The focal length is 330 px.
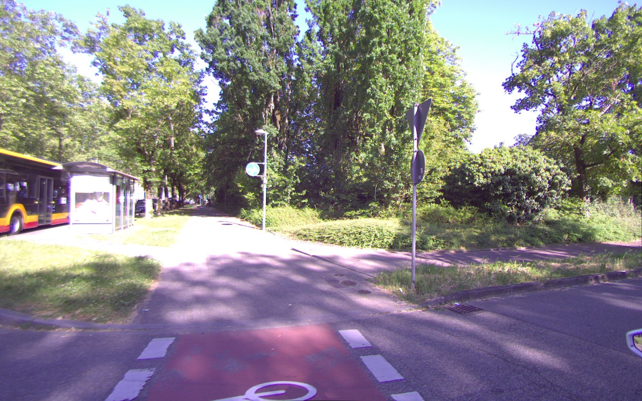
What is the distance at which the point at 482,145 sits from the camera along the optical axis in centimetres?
1521

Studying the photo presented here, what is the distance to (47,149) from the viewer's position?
57.0m

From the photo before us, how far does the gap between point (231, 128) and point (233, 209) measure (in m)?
6.92

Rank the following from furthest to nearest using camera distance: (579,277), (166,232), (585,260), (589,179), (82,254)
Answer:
(589,179) > (166,232) > (585,260) > (82,254) > (579,277)

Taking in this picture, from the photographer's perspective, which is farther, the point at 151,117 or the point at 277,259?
the point at 151,117

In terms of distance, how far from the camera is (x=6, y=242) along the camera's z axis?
9.09 m

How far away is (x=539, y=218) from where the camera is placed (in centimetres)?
1420

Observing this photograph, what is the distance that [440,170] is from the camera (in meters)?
14.4

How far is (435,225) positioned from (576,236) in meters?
6.17

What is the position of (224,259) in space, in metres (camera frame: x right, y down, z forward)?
(-2.38, 1.32, 7.95)

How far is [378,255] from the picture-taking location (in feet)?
29.3

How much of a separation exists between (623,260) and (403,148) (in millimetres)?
7392

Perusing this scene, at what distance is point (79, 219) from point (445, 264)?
13377 millimetres

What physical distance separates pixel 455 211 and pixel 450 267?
7.22 metres

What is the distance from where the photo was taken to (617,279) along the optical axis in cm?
701

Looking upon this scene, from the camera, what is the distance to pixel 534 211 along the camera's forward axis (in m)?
14.2

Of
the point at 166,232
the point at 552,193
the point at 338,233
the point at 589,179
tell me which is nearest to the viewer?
the point at 338,233

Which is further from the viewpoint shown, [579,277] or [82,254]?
[82,254]

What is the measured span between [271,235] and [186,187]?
68.2 meters

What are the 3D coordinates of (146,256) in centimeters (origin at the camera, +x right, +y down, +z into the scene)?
(-408, 119, 758)

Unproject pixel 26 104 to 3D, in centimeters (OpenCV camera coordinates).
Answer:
(-2345, -746, 2602)

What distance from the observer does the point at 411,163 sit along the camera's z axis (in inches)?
229

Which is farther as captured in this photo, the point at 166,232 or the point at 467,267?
the point at 166,232
